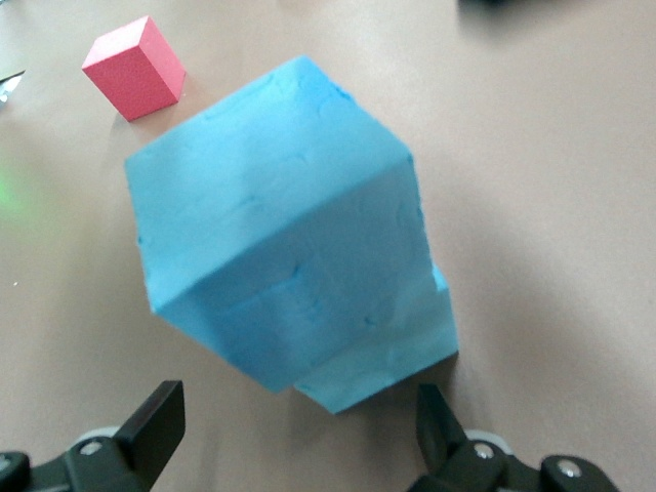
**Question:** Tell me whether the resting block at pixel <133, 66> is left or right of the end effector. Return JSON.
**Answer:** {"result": "left"}

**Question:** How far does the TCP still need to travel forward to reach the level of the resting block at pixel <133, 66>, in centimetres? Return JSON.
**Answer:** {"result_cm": 21.2}

